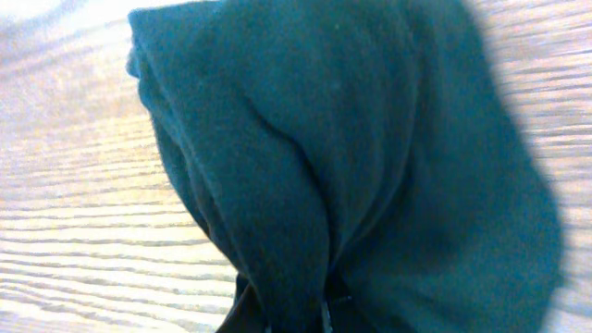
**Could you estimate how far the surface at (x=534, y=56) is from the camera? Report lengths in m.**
0.141

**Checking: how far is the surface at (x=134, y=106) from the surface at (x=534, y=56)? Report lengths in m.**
0.235

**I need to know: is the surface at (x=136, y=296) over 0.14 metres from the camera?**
Yes

